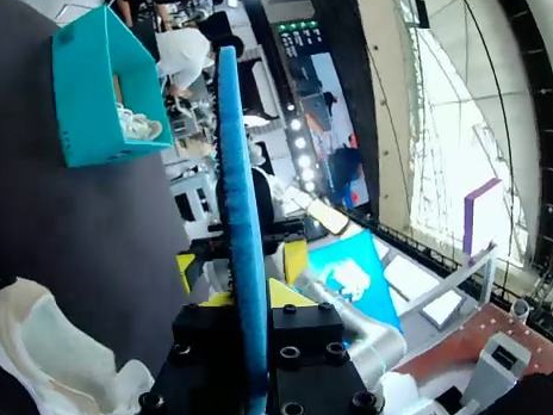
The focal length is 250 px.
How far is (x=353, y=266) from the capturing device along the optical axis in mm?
1728

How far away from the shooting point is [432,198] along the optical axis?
477.5cm

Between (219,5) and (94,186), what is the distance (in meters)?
7.097

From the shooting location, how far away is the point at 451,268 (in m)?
3.832

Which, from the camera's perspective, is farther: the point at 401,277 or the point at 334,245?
the point at 401,277

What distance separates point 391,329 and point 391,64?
5.669 metres

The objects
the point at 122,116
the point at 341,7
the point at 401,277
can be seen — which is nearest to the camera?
the point at 122,116

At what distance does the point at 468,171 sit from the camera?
12.174 feet

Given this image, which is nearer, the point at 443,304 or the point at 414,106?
the point at 443,304

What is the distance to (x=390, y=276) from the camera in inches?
144.27

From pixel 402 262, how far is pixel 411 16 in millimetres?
4887

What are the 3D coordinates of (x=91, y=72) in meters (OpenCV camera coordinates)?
(-0.326, -0.231, 0.306)

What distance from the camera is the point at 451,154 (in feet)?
13.286

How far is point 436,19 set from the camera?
2973 millimetres

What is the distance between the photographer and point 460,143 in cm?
376.5

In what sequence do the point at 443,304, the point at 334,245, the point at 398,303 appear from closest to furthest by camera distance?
the point at 334,245
the point at 443,304
the point at 398,303

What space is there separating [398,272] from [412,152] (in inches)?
113.78

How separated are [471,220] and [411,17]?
14.802ft

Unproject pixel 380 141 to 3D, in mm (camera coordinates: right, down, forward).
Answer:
(2442, -1485, 5367)

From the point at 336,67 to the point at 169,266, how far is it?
6612 millimetres

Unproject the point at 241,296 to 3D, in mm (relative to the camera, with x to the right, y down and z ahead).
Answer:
(-9, 23, 61)

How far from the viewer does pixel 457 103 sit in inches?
139.89

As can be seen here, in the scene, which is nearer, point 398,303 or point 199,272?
point 199,272
